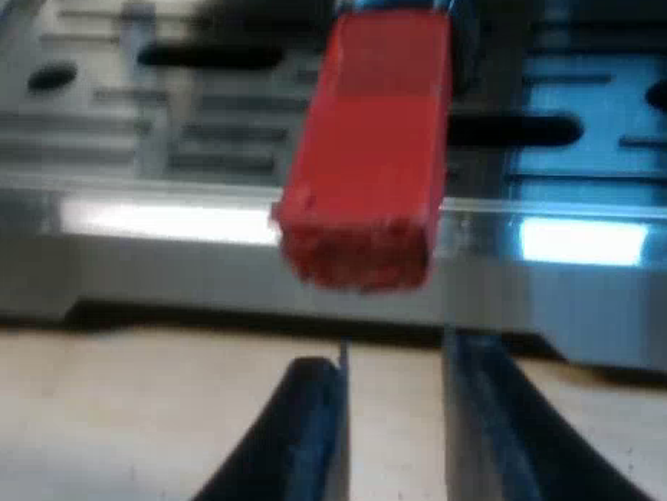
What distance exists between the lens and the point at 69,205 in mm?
282

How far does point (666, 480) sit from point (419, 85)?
16.4 centimetres

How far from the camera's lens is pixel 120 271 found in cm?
28.5

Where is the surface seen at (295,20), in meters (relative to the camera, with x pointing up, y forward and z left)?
(0.087, 0.332, 0.014)

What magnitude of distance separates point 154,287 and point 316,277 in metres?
0.16

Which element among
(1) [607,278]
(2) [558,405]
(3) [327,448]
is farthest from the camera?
(2) [558,405]

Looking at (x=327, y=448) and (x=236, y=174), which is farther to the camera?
(x=236, y=174)

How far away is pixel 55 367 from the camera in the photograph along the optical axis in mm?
320

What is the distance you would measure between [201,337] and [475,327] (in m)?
0.10

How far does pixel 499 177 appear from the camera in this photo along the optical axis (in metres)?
0.26

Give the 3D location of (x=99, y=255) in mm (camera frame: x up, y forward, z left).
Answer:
(-2, 283, 74)

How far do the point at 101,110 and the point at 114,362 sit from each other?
0.09 metres

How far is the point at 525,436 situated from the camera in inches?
3.43

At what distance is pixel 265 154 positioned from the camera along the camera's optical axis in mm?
280

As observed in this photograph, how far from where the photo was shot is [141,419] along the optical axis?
297 mm

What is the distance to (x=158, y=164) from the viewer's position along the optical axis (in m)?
0.28

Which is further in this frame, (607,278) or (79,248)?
(79,248)

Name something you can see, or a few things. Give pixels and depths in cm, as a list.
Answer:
- slotted metal drip tray (623, 163): 25.4 cm
